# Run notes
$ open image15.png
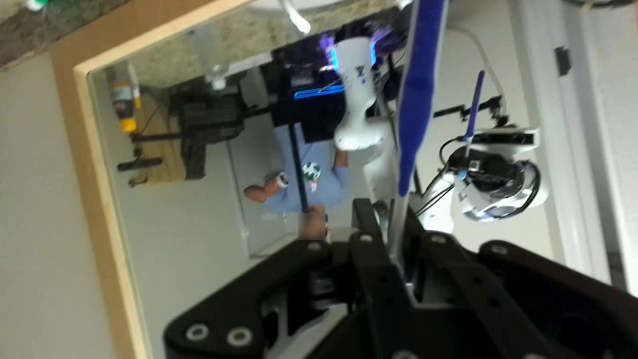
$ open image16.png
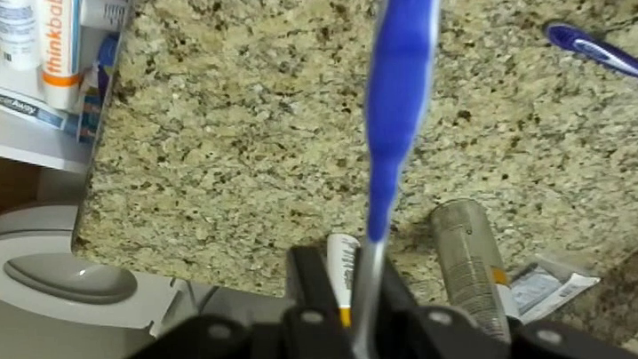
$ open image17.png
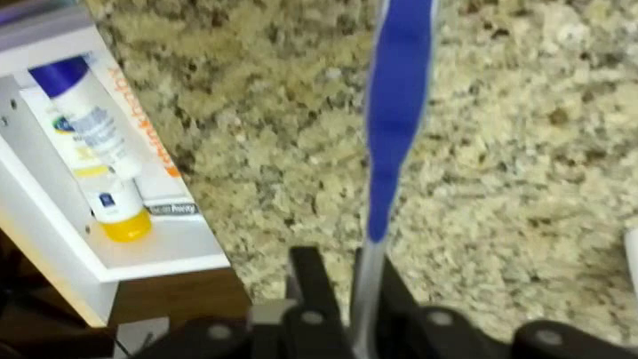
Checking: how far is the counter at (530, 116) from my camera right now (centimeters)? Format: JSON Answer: {"value_cm": 34.4}
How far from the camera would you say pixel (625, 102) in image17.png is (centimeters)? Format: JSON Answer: {"value_cm": 33.8}
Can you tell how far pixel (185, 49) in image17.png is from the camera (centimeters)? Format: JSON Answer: {"value_cm": 31.7}
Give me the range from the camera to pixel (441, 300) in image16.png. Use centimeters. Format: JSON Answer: {"value_cm": 76.8}
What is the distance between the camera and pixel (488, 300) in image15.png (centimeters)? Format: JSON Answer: {"value_cm": 8.9}
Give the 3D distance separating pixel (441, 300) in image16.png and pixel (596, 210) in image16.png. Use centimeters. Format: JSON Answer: {"value_cm": 19.2}
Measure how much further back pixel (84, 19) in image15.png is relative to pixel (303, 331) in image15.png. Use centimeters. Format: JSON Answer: {"value_cm": 47.2}
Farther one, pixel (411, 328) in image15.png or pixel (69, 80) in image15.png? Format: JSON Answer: {"value": "pixel (69, 80) in image15.png"}
